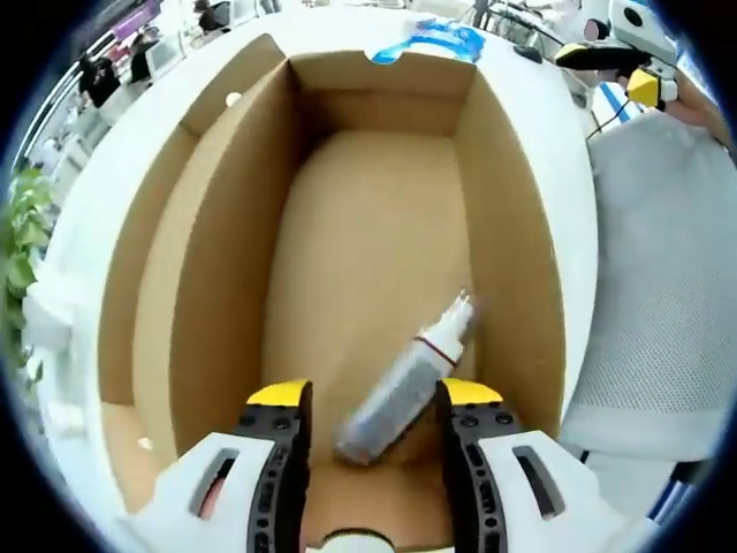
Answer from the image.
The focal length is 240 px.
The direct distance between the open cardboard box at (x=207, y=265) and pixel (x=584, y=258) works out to 30 cm.
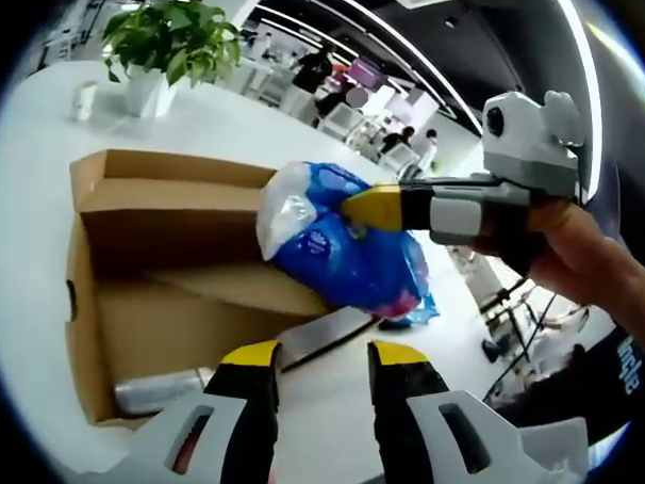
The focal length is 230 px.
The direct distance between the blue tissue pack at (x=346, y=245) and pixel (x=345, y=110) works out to 274 cm.
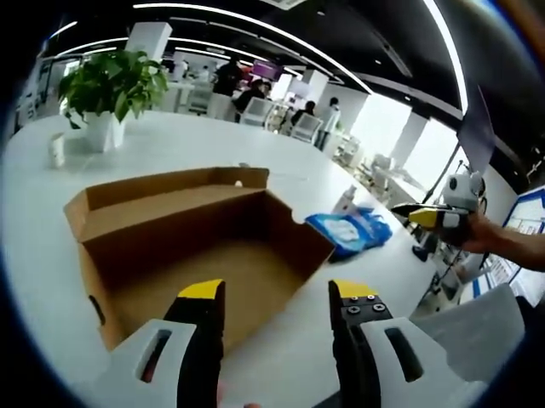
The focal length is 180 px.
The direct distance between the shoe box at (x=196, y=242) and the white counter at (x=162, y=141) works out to 45 cm.
